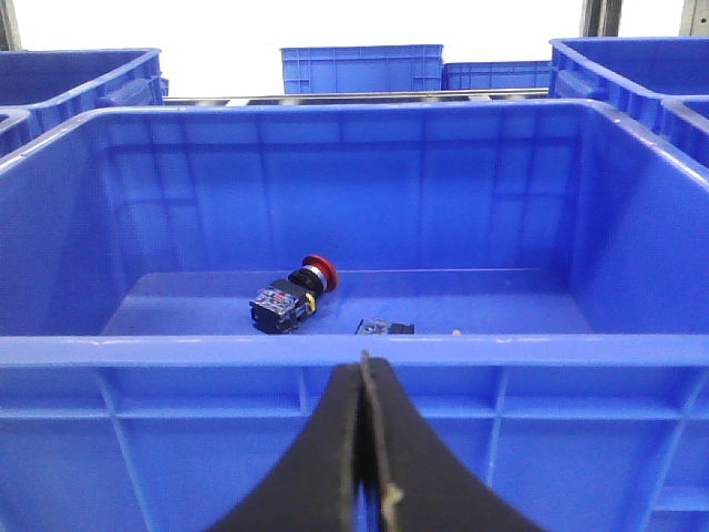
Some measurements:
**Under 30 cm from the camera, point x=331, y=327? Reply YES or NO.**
NO

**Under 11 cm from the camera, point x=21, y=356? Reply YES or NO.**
NO

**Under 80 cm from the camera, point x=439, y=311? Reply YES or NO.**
YES

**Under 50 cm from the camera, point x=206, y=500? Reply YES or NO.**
YES

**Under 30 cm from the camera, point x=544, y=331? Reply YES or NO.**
NO

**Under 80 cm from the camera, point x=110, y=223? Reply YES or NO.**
YES

